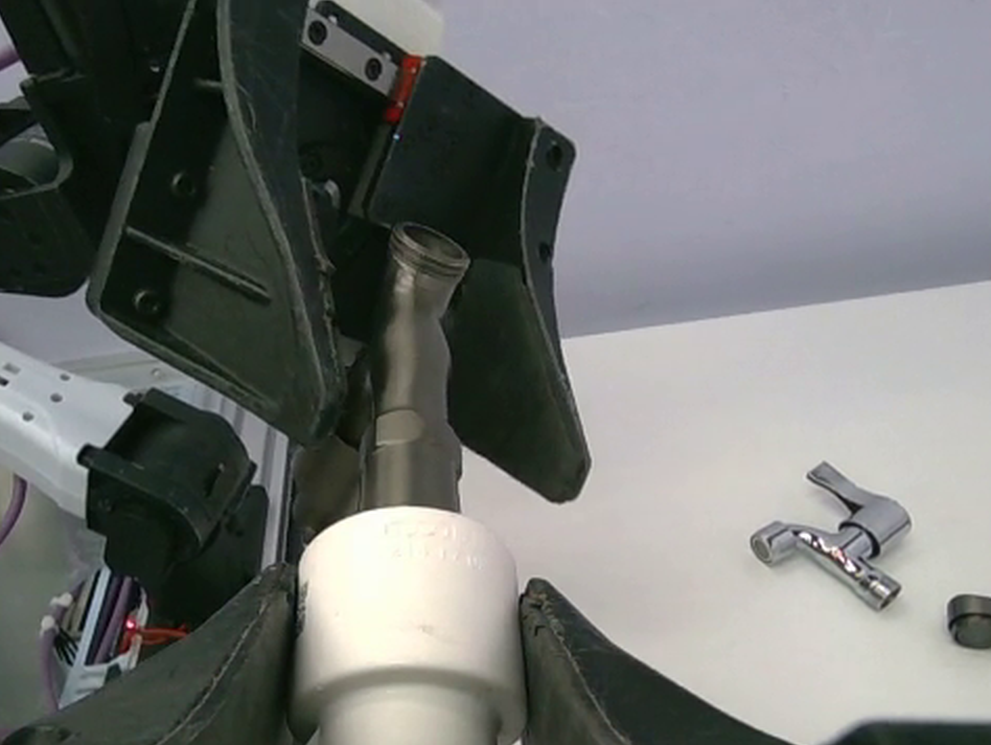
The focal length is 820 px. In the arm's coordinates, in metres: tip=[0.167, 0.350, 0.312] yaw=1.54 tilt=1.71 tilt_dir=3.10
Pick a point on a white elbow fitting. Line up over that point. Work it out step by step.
White elbow fitting: pixel (408, 704)
Where the gripper would land: (408, 591)
Error right in the picture ~ 0.002 m
Error up in the picture ~ -0.034 m
Picture right, in the arm's axes = (cos(yaw), sin(yaw)) = (cos(1.54), sin(1.54)) = (0.031, 1.000)
Picture up, in the arm's axes = (-sin(yaw), cos(yaw)) = (-1.000, 0.031)
Move = error right * picture right + error up * picture up = 0.002 * (0.031, 1.000) + (-0.034) * (-1.000, 0.031) = (0.034, 0.001) m
Goal = tip + move = (0.167, 0.350) + (0.034, 0.001) = (0.201, 0.351) m
Distance to move = sqrt(0.034**2 + 0.001**2) = 0.034 m
Already lined up (within 0.02 m)? 0.034 >= 0.02, so no
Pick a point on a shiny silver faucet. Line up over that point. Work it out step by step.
Shiny silver faucet: pixel (877, 524)
Where the gripper would land: (408, 591)
Error right in the picture ~ 0.243 m
Error up in the picture ~ 0.249 m
Picture right, in the arm's axes = (cos(yaw), sin(yaw)) = (cos(1.54), sin(1.54)) = (0.031, 1.000)
Picture up, in the arm's axes = (-sin(yaw), cos(yaw)) = (-1.000, 0.031)
Move = error right * picture right + error up * picture up = 0.243 * (0.031, 1.000) + 0.249 * (-1.000, 0.031) = (-0.241, 0.251) m
Goal = tip + move = (0.167, 0.350) + (-0.241, 0.251) = (-0.074, 0.601) m
Distance to move = sqrt((-0.241)**2 + 0.251**2) = 0.348 m
Already lined up (within 0.02 m)? 0.348 >= 0.02, so no
